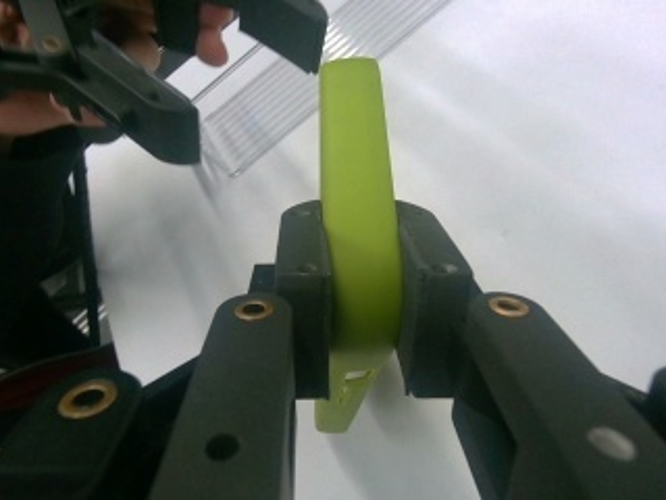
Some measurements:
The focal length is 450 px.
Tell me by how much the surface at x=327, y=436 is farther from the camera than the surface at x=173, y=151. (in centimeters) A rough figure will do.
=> 10
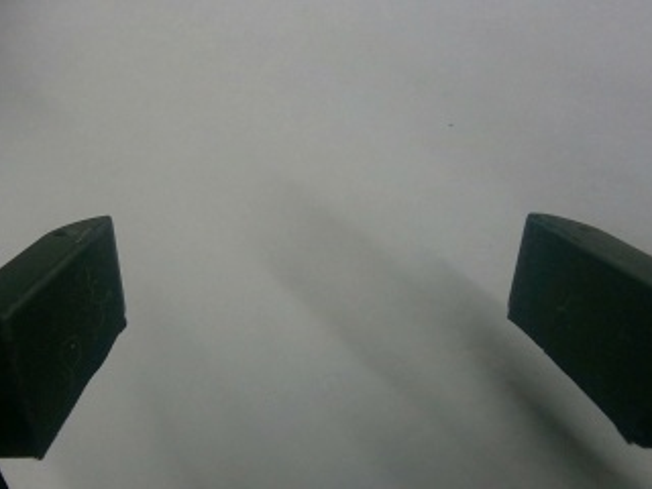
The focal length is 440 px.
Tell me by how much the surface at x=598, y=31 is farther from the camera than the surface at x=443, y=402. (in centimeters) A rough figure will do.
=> 3
